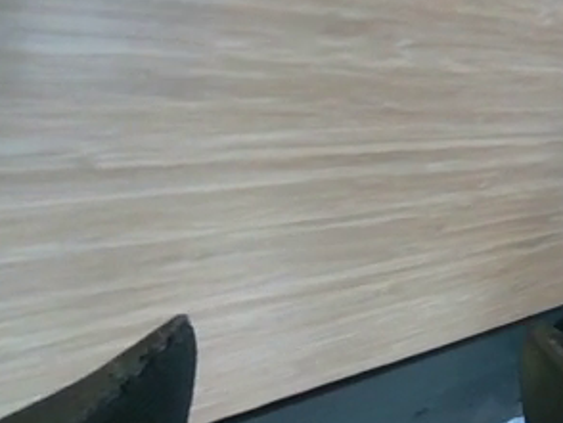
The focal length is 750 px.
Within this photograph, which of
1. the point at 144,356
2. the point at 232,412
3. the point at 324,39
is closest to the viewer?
the point at 144,356

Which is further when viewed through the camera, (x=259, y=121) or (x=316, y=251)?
(x=316, y=251)

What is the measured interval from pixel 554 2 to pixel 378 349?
0.594 feet

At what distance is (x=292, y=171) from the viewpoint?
0.261 m

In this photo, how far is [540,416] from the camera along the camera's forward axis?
122mm

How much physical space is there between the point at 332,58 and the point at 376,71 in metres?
0.022

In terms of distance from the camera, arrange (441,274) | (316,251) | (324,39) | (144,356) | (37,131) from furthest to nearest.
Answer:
(441,274) → (316,251) → (324,39) → (37,131) → (144,356)

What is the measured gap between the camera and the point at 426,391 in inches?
16.76

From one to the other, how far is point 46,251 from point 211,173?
5.3 cm

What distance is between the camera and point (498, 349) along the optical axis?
45.5 cm

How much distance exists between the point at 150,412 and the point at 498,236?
29.1cm

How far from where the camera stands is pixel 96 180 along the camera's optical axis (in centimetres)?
21.8

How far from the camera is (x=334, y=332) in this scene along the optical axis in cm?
33.5

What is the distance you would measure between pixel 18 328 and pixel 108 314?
0.028 metres

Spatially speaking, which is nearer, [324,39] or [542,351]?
[542,351]

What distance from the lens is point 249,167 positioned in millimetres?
249

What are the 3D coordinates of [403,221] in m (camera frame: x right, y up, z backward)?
(0.052, -0.004, -0.318)

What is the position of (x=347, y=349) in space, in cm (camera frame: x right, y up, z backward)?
(3.1, -6.5, -35.1)

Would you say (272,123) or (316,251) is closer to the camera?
(272,123)

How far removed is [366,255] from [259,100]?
105mm

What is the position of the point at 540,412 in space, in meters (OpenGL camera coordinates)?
(0.045, -0.035, -0.124)

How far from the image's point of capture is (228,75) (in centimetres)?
22.3

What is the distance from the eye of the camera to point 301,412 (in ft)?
1.164
